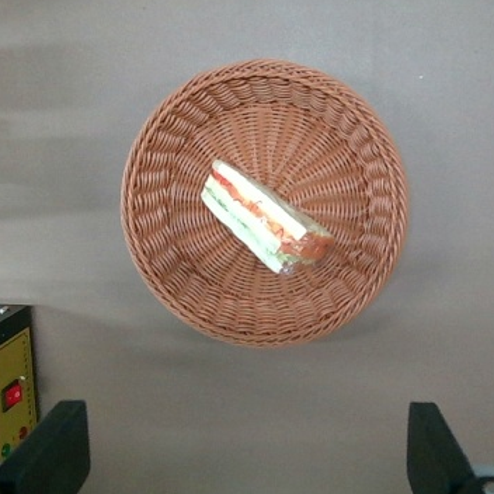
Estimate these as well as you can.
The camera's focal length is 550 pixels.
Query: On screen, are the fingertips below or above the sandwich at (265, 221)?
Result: below
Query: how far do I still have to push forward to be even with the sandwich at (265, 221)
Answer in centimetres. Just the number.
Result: 35.1
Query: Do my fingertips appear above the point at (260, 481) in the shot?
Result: yes
